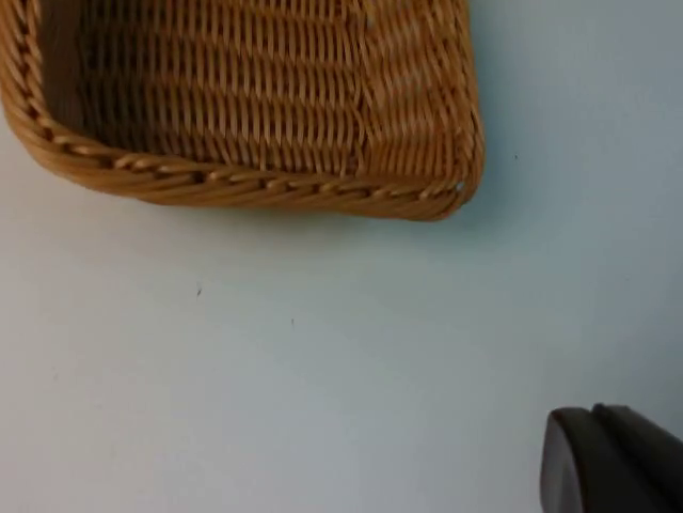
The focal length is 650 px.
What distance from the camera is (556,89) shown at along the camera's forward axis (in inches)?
17.33

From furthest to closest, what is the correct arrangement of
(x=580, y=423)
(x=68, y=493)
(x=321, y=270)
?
1. (x=321, y=270)
2. (x=68, y=493)
3. (x=580, y=423)

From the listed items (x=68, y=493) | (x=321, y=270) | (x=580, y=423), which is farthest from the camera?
(x=321, y=270)

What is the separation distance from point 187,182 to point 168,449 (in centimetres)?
11.3

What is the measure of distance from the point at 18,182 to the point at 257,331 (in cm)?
11.9

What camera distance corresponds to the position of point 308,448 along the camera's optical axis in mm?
301

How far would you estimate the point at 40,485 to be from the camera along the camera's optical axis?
0.249m

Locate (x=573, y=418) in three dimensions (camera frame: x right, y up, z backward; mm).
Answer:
(39, -26, -113)

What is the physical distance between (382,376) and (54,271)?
15.8cm

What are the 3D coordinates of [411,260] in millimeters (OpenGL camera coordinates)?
(36, 4, -353)

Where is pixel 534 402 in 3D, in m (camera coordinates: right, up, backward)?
(0.105, -0.075, -0.367)

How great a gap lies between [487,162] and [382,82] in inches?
3.37

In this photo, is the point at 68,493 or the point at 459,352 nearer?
the point at 68,493

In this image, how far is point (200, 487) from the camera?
0.903 feet

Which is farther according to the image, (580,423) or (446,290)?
(446,290)

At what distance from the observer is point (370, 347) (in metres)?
0.329

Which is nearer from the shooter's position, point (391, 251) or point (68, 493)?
point (68, 493)

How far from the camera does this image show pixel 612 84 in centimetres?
46.6

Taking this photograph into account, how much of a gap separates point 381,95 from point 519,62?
12.9 centimetres

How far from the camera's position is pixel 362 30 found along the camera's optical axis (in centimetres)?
36.9

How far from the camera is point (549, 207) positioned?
0.410 meters

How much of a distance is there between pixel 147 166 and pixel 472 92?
16.4cm

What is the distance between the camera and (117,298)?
0.280 meters
